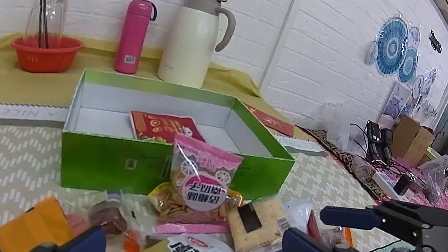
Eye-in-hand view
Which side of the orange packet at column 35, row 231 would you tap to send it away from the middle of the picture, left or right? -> right
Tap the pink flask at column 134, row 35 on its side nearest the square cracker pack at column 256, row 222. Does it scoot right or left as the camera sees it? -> left
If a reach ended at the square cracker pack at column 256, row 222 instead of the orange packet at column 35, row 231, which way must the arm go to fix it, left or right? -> left
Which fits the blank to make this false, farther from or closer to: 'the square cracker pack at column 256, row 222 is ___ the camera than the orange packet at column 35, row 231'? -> closer to
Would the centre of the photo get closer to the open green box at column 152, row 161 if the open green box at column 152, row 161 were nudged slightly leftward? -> no
